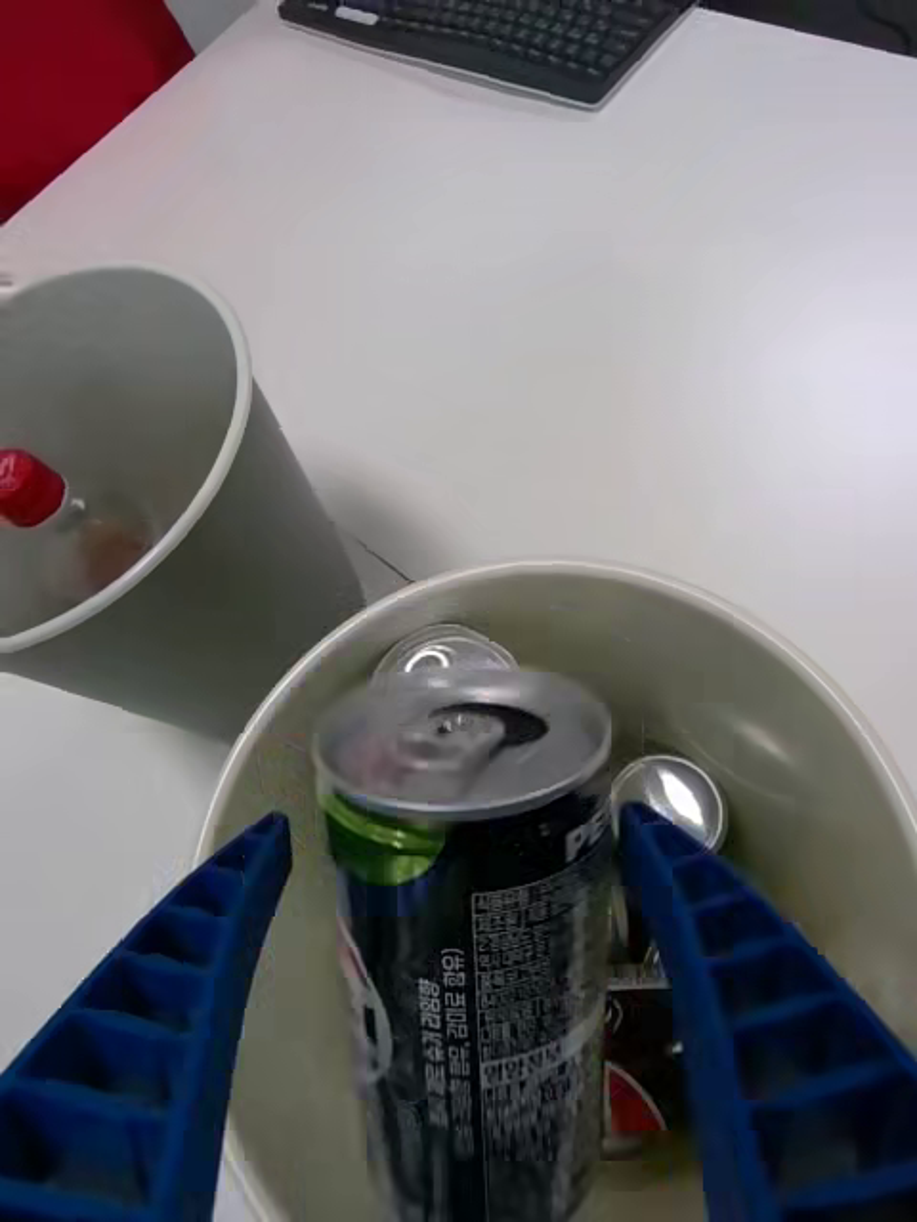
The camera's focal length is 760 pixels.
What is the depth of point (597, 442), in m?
0.529
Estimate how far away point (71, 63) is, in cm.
79.6
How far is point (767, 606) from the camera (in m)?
0.458
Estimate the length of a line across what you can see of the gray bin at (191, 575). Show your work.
Physical size: about 23.6 cm
Opposite edges: (182, 283), (182, 728)
Size in pixels = 728 - 283 = 445 px
